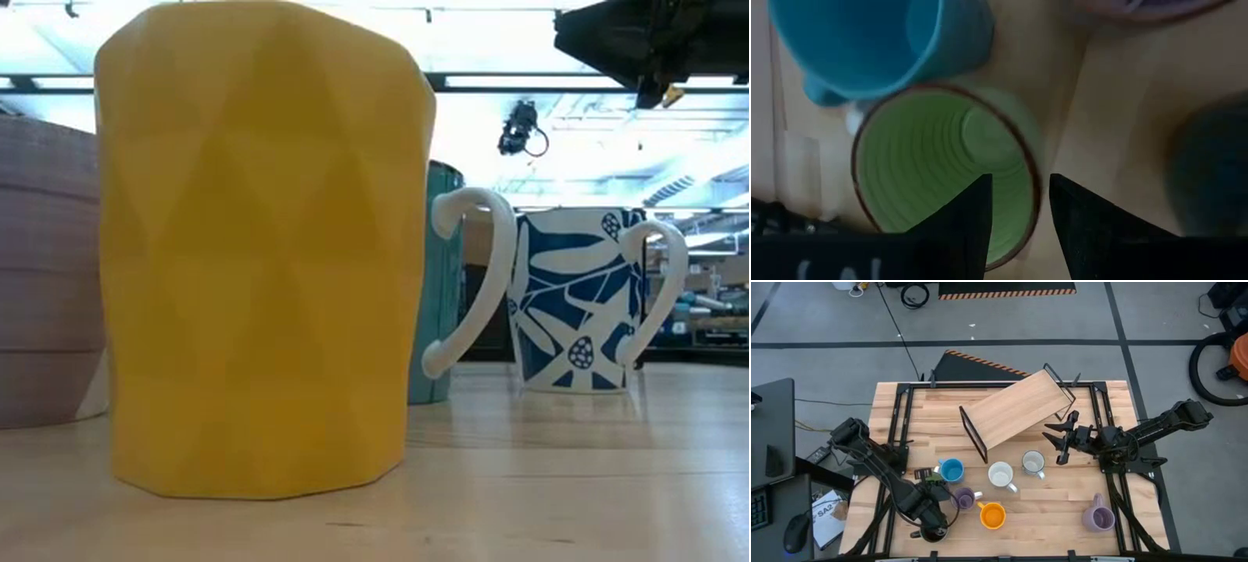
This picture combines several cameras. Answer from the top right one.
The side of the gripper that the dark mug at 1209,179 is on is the right.
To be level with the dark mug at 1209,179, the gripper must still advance 0.059 meters.
